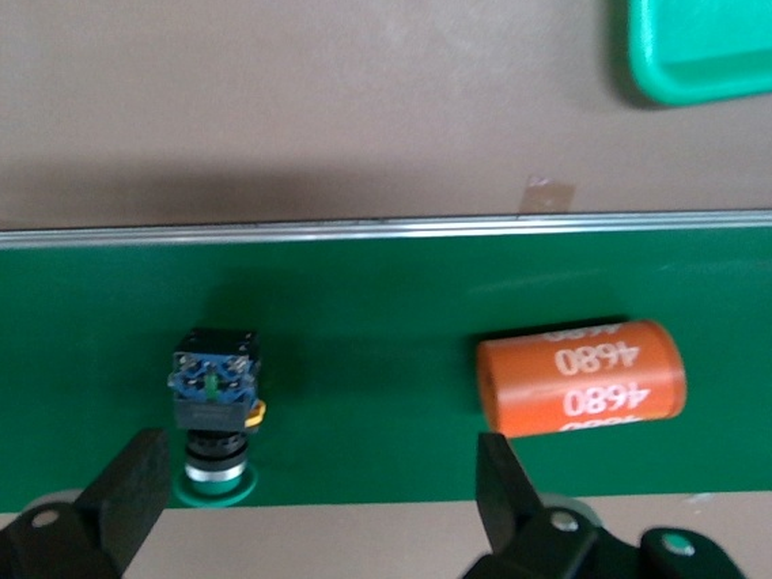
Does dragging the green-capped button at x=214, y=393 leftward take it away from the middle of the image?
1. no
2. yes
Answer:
2
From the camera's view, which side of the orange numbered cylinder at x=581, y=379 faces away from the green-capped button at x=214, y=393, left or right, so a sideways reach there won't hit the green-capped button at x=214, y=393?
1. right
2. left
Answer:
1
